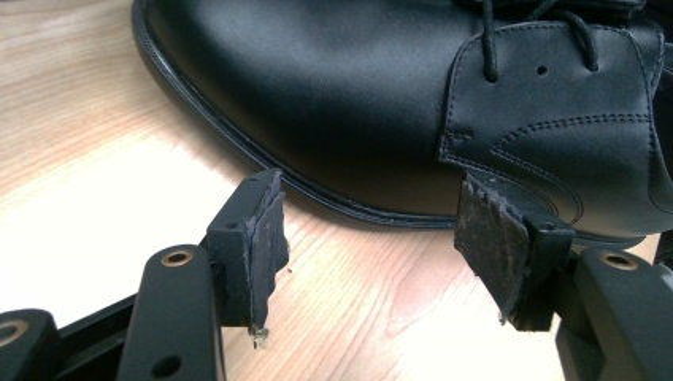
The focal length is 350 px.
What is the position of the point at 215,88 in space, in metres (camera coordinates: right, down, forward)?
(-0.050, -0.043, 0.142)

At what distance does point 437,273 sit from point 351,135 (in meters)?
0.09

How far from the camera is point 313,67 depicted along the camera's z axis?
134mm

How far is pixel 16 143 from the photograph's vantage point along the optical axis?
0.437 feet

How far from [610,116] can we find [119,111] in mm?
202

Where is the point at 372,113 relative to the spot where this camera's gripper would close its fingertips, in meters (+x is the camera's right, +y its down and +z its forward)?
(0.004, -0.032, 0.024)

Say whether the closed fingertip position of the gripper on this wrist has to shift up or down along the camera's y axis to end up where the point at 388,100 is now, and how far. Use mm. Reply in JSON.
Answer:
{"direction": "up", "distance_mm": 37}

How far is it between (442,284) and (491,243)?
9.7 centimetres

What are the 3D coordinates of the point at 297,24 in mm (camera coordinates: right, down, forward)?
(-15, -65, 134)

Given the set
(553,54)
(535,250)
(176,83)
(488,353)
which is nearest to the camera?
(535,250)

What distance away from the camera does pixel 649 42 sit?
12.6cm

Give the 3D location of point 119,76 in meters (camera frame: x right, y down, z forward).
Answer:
(-0.099, -0.052, 0.156)

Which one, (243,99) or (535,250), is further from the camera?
(243,99)

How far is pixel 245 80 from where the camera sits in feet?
0.45

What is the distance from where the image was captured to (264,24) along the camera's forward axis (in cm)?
13.4

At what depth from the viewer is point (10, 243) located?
122mm

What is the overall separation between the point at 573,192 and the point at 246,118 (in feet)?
0.45

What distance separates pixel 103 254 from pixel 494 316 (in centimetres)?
18.5

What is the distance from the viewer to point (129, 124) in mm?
151

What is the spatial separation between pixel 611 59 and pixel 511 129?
0.04 meters

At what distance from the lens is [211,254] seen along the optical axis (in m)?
0.07

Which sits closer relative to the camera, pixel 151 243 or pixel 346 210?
pixel 151 243

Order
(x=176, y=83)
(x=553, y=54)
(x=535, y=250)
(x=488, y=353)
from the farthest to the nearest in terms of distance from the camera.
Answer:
(x=488, y=353), (x=176, y=83), (x=553, y=54), (x=535, y=250)

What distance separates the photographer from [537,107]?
0.434 ft

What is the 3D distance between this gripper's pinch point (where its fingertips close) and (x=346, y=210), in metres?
0.05

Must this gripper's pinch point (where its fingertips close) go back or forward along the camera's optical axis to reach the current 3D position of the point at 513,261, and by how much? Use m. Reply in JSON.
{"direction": "back", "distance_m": 0.033}
